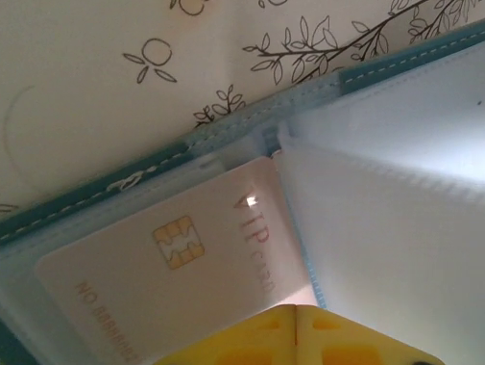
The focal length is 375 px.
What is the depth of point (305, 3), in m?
0.09
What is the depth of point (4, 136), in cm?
7.1
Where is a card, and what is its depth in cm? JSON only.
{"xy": [171, 263], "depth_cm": 8.9}
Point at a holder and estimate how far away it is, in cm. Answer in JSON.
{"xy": [439, 43], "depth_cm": 11.4}
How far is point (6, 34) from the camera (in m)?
0.07
